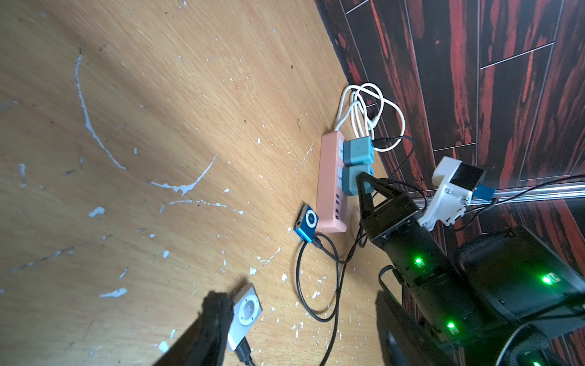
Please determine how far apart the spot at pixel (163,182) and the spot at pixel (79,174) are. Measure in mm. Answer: 43 mm
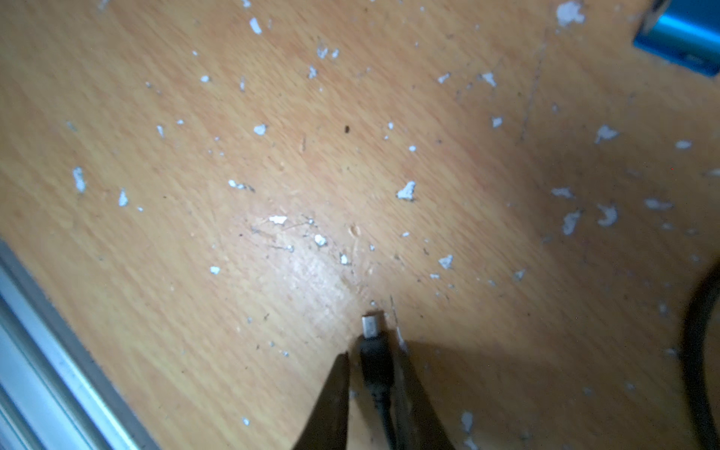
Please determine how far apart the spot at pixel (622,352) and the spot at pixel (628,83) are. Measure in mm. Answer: 86 mm
